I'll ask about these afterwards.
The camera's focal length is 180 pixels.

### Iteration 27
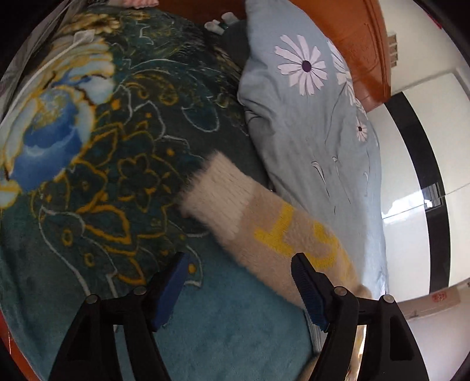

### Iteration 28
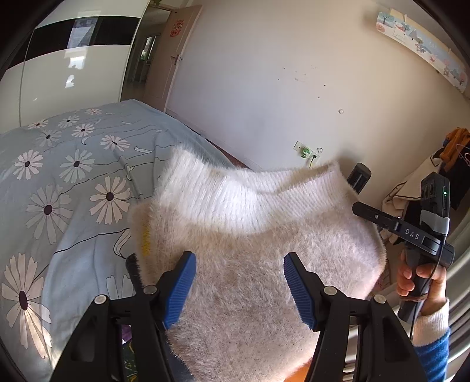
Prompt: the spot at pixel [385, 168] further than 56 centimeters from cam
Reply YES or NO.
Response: YES

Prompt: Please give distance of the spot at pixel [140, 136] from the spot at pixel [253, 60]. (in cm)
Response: 160.7 centimeters

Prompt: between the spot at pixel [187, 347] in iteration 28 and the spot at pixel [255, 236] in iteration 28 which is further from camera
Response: the spot at pixel [255, 236] in iteration 28

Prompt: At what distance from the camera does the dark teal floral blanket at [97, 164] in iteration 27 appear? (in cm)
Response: 9.9 centimeters

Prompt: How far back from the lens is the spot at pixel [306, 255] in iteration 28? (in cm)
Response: 15.8 centimeters

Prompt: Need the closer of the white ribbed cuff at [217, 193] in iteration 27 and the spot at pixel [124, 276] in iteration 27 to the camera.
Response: the spot at pixel [124, 276] in iteration 27

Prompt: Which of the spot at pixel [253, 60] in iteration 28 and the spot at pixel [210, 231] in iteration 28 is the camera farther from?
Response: the spot at pixel [253, 60] in iteration 28

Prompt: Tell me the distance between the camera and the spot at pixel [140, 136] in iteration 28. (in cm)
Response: 73.3 centimeters

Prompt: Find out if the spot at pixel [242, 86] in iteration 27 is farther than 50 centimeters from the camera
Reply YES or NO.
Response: NO

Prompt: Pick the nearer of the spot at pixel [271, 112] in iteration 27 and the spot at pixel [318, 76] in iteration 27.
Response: the spot at pixel [271, 112] in iteration 27

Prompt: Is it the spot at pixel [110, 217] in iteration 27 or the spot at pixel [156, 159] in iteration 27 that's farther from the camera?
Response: the spot at pixel [156, 159] in iteration 27

